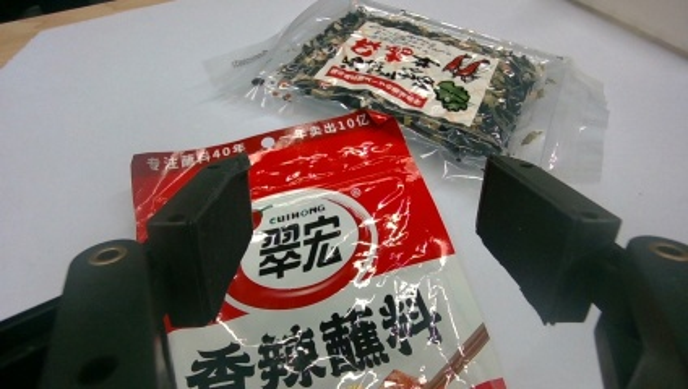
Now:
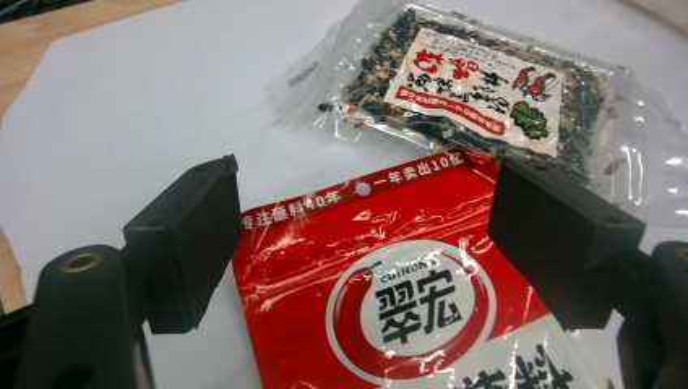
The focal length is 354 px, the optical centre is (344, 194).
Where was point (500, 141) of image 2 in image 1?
[417, 112]
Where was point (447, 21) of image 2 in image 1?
[393, 18]
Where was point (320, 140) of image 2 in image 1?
[253, 111]
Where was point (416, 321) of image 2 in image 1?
[296, 260]
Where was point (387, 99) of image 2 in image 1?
[317, 77]
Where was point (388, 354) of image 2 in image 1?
[262, 285]
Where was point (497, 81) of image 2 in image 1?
[428, 64]
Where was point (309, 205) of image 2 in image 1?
[215, 154]
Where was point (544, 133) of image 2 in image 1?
[463, 107]
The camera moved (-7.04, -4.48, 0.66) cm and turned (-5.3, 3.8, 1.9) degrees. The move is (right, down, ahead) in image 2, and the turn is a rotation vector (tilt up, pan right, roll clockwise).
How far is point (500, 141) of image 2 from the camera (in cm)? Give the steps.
In image 1: (417, 112)
Lens distortion: small
With the camera's turn undone = (417, 112) rotated by (5.3, -3.8, -1.9) degrees = (391, 76)
Disparity in x = 391 - 500 = -109 px
Pixels from centre = 391 - 344 = 47 px
Depth = (focal length * move right - pixels from centre * move ahead) / disparity = (354 * (-7.04) - 47 * 0.66) / (-109) = (-2492.16 - 31.02) / (-109) = -2523.18 / (-109) = 23.1 cm
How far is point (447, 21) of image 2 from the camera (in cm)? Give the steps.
In image 1: (393, 18)
Lens distortion: small
With the camera's turn undone = (393, 18) rotated by (5.3, -3.8, -1.9) degrees = (365, -25)
Disparity in x = 365 - 447 = -82 px
Pixels from centre = 365 - 344 = 21 px
Depth = (focal length * move right - pixels from centre * move ahead) / disparity = (354 * (-7.04) - 21 * 0.66) / (-82) = (-2492.16 - 13.86) / (-82) = -2506.02 / (-82) = 30.6 cm
